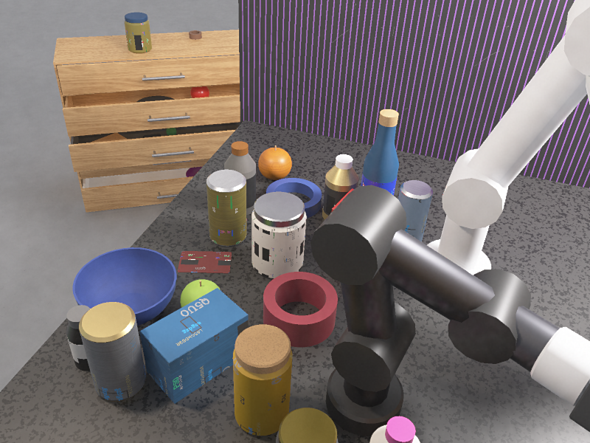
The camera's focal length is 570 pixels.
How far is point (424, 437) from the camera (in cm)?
72.0
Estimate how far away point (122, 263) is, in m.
0.90
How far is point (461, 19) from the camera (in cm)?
109.6
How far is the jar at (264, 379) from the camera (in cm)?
67.2
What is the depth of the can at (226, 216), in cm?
99.0
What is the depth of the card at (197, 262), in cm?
95.0
